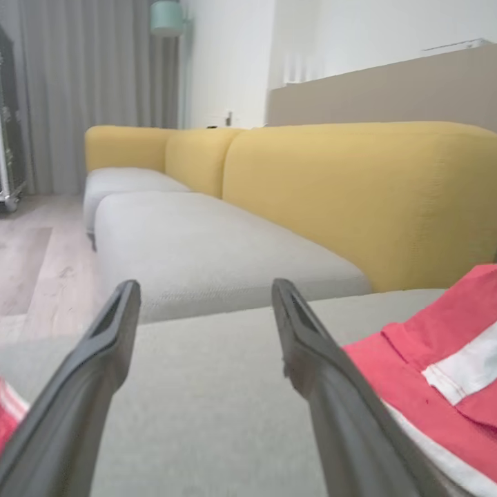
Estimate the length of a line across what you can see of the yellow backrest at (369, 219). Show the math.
True span ≈ 41.9 cm
Edges: (368, 123), (371, 281)
Span in pixels = √((371 − 368)² + (281 − 123)²) = 158 px
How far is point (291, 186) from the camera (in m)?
1.141
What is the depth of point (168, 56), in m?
3.267
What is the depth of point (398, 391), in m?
0.286
